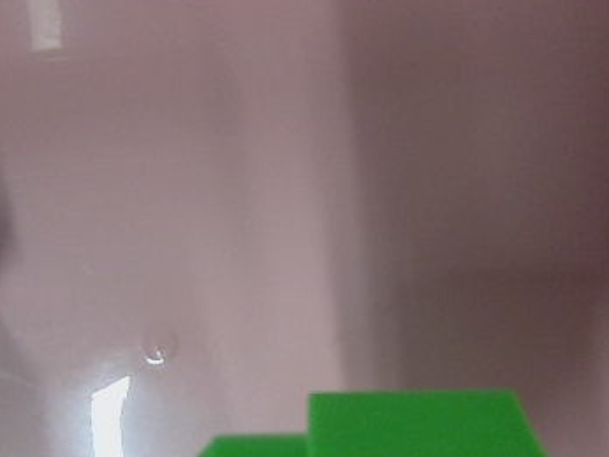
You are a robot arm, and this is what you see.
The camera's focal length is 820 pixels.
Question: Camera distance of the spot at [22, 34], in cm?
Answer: ~23.4 cm

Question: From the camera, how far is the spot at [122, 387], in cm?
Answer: ~23.1 cm

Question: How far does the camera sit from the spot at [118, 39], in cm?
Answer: ~23.2 cm

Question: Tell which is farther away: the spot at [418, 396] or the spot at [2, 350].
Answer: The spot at [2, 350]

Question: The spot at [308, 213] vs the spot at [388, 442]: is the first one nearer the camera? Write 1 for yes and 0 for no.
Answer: 0

